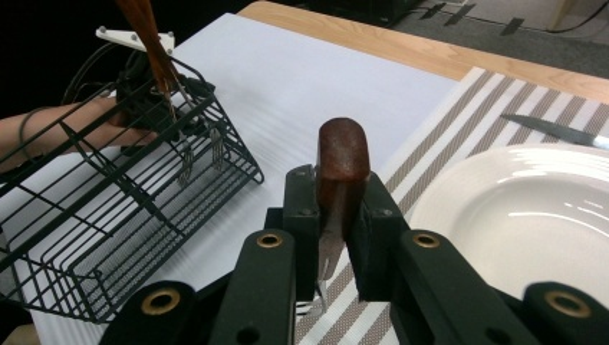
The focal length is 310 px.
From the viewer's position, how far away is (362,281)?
0.268 ft

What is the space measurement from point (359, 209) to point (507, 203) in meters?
0.223

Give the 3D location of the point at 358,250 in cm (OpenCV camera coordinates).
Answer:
(1.5, 2.2, 8.6)

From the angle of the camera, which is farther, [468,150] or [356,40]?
[356,40]

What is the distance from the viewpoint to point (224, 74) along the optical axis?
19.42 inches

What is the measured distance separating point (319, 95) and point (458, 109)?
6.60 inches

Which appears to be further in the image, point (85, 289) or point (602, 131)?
point (85, 289)

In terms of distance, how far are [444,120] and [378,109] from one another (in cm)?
7.4

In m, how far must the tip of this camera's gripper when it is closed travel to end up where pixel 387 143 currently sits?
0.243

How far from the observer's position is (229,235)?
0.318m

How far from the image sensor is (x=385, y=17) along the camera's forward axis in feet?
5.030

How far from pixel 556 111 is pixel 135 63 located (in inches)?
17.39

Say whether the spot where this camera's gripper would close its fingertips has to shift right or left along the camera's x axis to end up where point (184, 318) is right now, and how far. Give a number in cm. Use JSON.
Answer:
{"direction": "left", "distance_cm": 2.9}

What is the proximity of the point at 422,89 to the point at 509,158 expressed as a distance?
148mm

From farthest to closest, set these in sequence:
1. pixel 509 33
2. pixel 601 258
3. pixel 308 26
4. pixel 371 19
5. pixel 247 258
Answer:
pixel 371 19
pixel 509 33
pixel 308 26
pixel 601 258
pixel 247 258

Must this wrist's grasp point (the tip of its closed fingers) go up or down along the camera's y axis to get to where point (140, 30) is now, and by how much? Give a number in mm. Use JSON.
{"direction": "up", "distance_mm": 117}

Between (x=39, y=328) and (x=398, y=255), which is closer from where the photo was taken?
(x=398, y=255)

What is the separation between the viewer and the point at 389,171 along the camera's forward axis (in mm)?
316

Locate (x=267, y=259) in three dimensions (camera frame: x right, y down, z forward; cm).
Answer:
(-0.7, 1.8, 6.5)

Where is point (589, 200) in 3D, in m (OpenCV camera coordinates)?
(0.217, 0.021, 0.234)

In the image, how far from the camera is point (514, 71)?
0.381 metres

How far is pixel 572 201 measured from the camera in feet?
0.783

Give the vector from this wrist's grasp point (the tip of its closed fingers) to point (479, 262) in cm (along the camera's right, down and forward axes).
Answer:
(12.6, 6.0, 12.5)

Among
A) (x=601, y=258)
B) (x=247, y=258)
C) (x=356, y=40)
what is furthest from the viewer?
(x=356, y=40)

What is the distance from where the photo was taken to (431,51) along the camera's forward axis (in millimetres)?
442

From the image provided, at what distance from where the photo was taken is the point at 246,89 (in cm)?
45.6

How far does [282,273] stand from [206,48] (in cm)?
58.0
